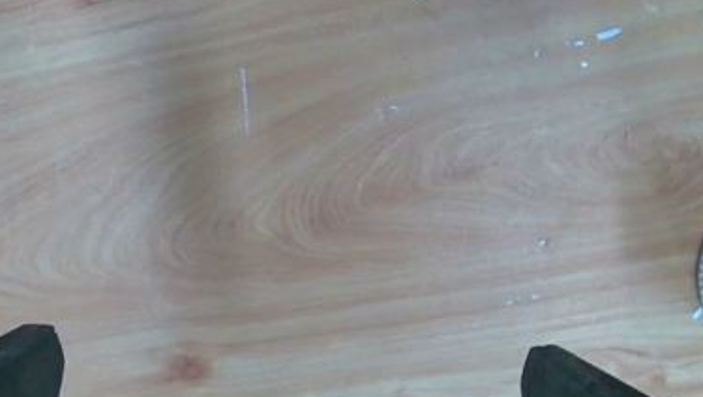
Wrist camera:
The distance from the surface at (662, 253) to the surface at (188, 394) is 19 cm.
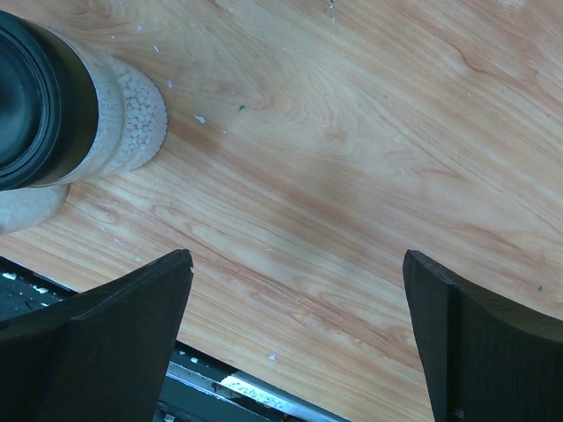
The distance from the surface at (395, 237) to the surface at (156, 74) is 18 cm.
